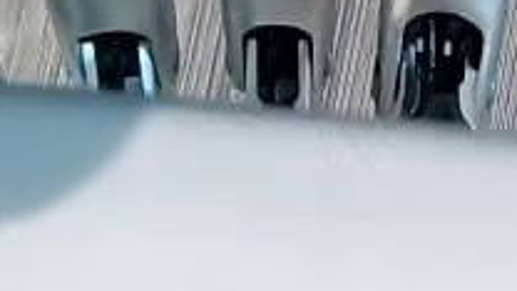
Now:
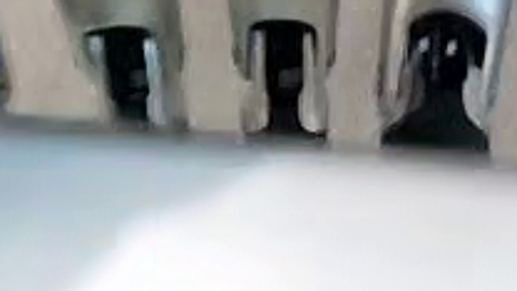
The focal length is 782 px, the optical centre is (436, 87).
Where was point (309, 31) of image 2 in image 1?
on the gripper
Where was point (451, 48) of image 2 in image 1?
on the gripper
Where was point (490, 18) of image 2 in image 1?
on the gripper
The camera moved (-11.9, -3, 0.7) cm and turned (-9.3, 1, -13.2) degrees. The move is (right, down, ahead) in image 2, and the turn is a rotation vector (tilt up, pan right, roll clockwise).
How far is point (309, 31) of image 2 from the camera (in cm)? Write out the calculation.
In image 1: it moves with the camera, so can't triangulate
Estimated depth: about 15.0 cm
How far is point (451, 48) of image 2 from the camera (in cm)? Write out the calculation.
In image 1: it moves with the camera, so can't triangulate
Estimated depth: about 12.3 cm
